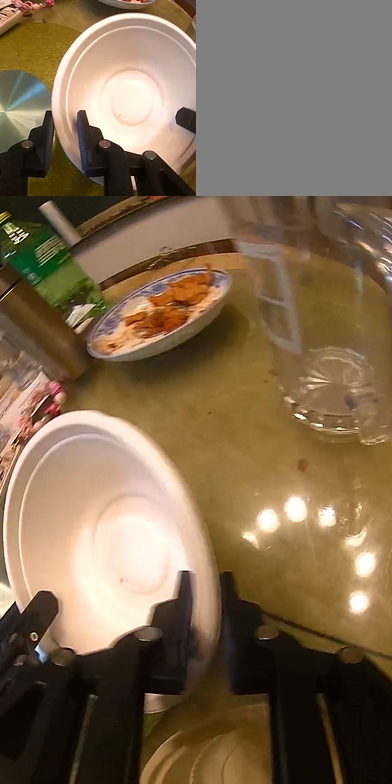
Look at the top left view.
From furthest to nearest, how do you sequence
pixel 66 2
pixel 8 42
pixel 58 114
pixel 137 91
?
1. pixel 66 2
2. pixel 8 42
3. pixel 137 91
4. pixel 58 114

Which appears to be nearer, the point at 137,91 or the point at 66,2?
the point at 137,91

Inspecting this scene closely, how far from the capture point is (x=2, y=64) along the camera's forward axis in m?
0.178

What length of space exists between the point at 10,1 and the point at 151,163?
36.3cm

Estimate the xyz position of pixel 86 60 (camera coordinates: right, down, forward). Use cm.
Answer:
(-1.0, -3.4, 13.4)

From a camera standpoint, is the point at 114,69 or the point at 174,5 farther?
the point at 174,5

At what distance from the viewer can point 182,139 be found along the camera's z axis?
0.446ft

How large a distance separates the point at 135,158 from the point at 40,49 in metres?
0.192

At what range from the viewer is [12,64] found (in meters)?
0.182

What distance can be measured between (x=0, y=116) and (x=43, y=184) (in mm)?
93

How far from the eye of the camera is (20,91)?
16.6 cm

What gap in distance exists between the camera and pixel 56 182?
5.54 inches

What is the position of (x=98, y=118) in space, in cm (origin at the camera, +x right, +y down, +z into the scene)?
(0.1, 2.1, 15.5)

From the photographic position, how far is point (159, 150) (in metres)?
0.145

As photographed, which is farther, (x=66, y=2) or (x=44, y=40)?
(x=66, y=2)

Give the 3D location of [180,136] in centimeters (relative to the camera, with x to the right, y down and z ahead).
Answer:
(8.8, 4.3, 13.9)

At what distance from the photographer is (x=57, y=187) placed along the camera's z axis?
13.9cm

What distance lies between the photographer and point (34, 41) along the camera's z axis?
0.204m

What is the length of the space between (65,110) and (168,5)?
0.439 m

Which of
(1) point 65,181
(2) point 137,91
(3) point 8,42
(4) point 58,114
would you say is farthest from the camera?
(3) point 8,42

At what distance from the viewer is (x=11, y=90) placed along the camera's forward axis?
164 millimetres

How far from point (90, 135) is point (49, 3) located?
249 millimetres

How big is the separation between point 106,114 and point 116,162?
9.1 centimetres
